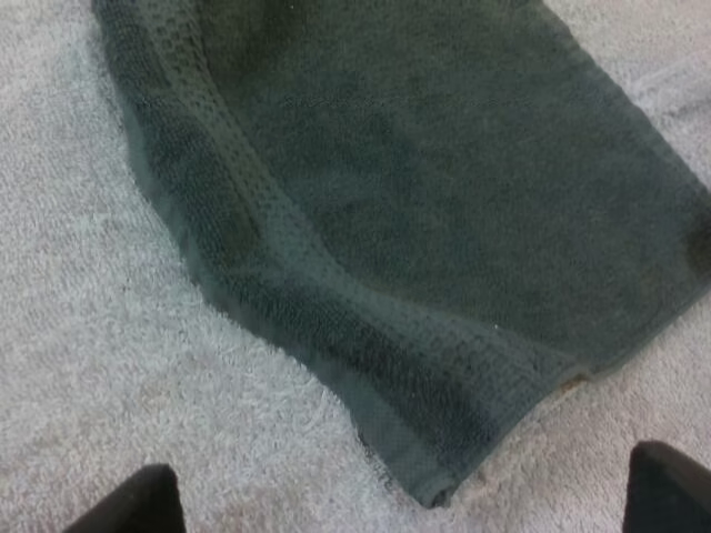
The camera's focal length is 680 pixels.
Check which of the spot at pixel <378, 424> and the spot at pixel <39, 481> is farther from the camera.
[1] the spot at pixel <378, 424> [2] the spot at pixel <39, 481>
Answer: [1] the spot at pixel <378, 424>
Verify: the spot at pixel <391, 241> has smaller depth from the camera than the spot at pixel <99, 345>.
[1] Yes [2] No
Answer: [2] No
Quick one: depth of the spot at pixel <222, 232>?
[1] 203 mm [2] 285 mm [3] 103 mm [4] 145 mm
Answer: [2] 285 mm
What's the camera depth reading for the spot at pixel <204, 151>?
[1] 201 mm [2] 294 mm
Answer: [2] 294 mm
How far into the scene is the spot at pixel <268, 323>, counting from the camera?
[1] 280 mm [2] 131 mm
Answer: [1] 280 mm
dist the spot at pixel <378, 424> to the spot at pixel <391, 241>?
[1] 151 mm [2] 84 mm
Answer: [2] 84 mm
